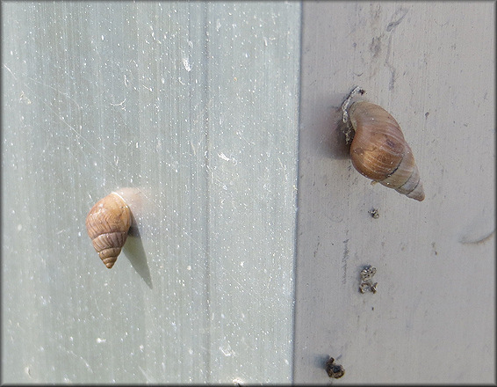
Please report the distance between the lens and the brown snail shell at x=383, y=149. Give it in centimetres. 13.1 cm
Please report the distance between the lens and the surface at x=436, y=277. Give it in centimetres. 16.8 cm
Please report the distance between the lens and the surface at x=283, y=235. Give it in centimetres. 13.5 cm
